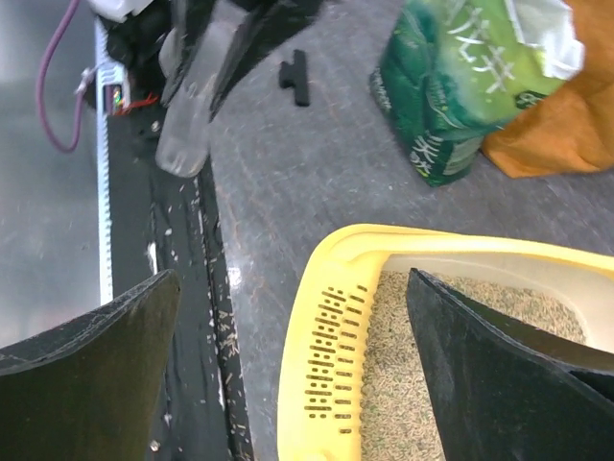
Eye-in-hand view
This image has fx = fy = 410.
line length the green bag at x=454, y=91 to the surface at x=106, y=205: 44 cm
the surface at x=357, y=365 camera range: 39 cm
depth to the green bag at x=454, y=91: 44 cm
